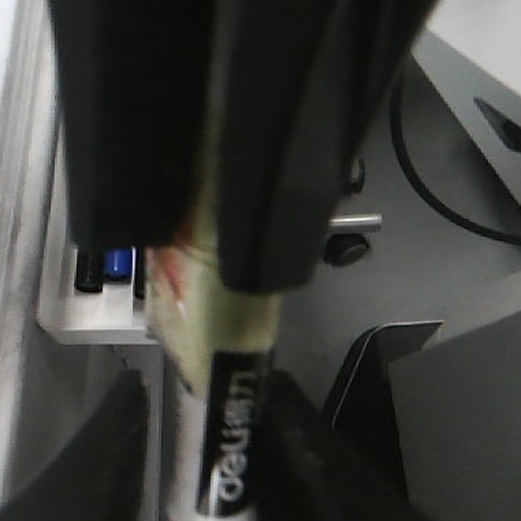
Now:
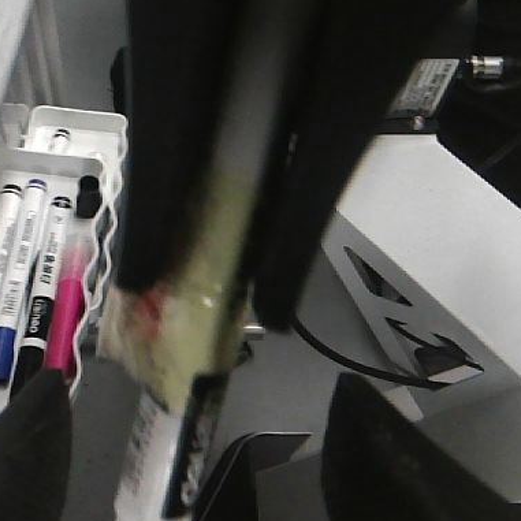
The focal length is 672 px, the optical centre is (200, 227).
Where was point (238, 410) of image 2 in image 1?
[359, 306]
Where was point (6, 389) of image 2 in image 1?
[129, 285]
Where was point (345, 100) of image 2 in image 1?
moved
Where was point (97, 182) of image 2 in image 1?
hidden
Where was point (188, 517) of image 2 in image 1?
moved
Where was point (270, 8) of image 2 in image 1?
moved
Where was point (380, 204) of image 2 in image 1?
[515, 43]
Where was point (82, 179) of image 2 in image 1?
hidden
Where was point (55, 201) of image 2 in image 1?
hidden
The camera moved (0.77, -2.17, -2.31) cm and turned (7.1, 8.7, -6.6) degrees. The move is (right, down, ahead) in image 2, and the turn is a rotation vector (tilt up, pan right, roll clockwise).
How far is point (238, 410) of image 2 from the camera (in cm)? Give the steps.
Same point in image 1: (359, 306)
Lens distortion: small
Without the rotation = (359, 306) rotated by (-7.1, -8.7, 6.6) degrees = (242, 401)
Parallax in y = 401 - 410 = -9 px, too small to triangulate
Depth ~ 112.6 cm
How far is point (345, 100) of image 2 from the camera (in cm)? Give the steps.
Same point in image 1: it moved, so can't triangulate
Depth ~ 9.9 cm
